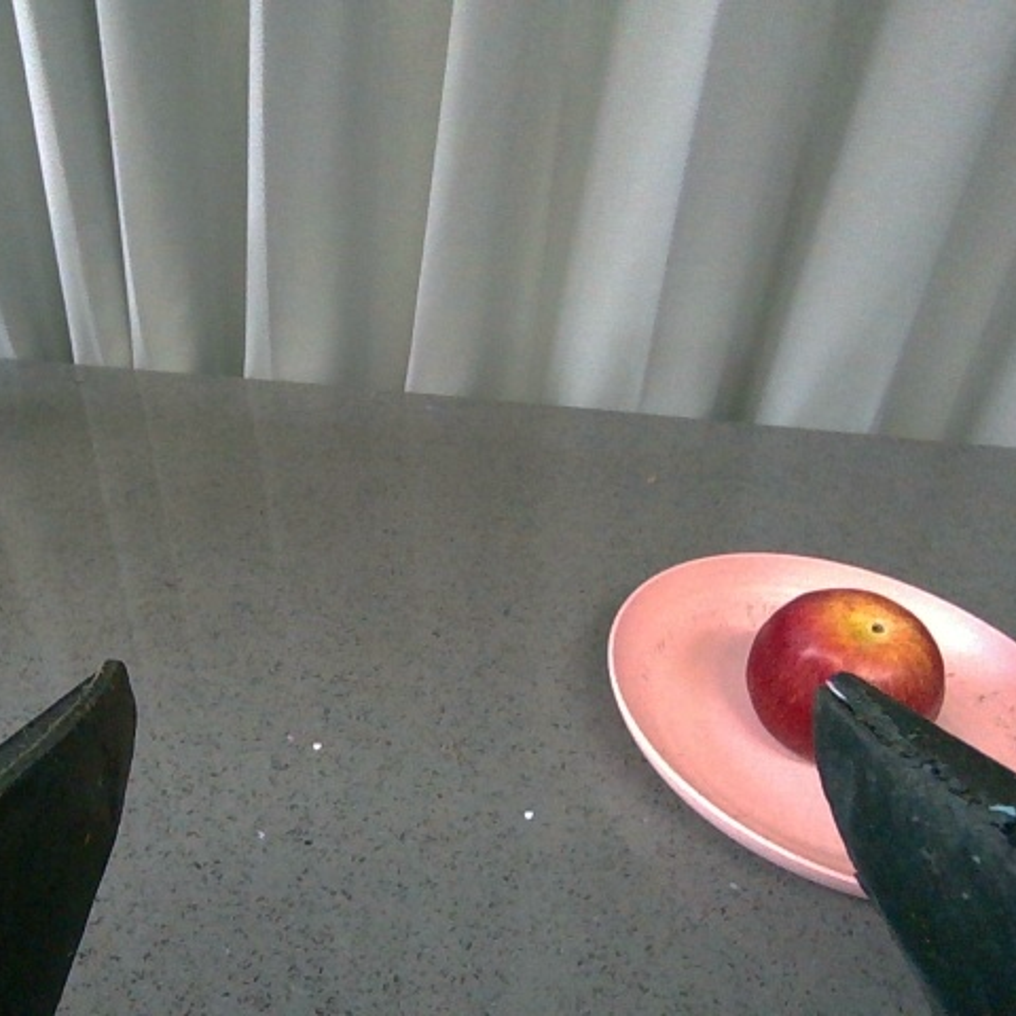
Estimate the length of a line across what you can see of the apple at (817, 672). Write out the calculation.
Actual span: about 8.1 cm
Edges: (750, 696), (929, 633)
Span in pixels = sqrt((929 - 750)^2 + (696 - 633)^2) = 190 px
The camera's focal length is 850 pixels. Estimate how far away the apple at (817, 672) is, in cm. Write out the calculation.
Distance = focal length * actual span / span in pixels = 850 * 8.1 / 190 = 36.2 cm
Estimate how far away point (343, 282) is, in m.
0.716
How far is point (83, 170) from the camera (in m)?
0.691
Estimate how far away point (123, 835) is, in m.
0.359
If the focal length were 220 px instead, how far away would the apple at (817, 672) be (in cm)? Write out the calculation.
Distance = focal length * actual span / span in pixels = 220 * 8.1 / 190 = 9.4 cm
